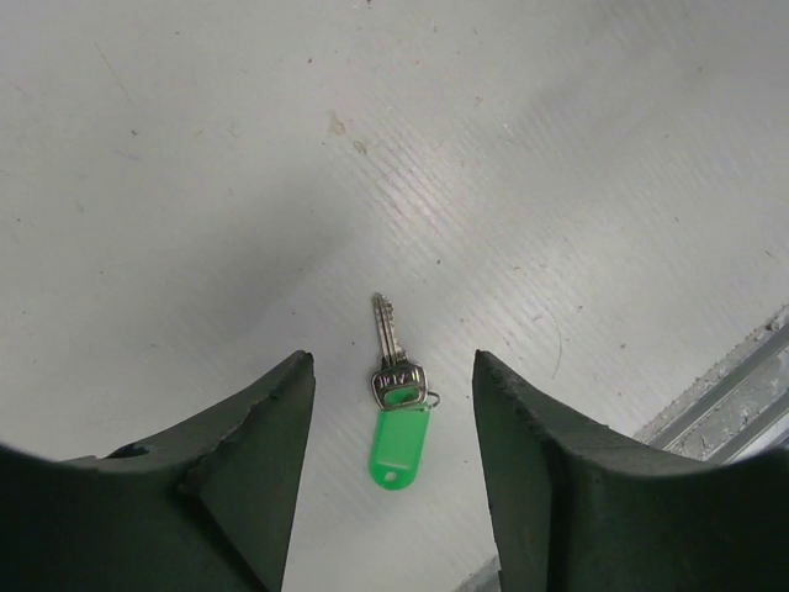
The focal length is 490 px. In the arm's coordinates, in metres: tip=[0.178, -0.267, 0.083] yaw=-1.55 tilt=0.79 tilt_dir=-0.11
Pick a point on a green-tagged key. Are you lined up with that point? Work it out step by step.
Green-tagged key: pixel (401, 391)
Where the gripper would land, going straight down: (377, 327)
Error right in the image ≈ 0.010 m
Error up in the image ≈ -0.029 m
Image right, in the arm's axes = (cos(yaw), sin(yaw)) = (cos(-1.55), sin(-1.55)) = (0.021, -1.000)
Image up, in the arm's axes = (-sin(yaw), cos(yaw)) = (1.000, 0.021)
Move = error right * image right + error up * image up = 0.010 * (0.021, -1.000) + (-0.029) * (1.000, 0.021) = (-0.029, -0.011) m
New position = tip + move = (0.178, -0.267) + (-0.029, -0.011) = (0.149, -0.278) m
Length of the move = sqrt((-0.029)^2 + (-0.011)^2) = 0.031 m
Lined up (within 0.02 m)? 0.031 >= 0.02, so no
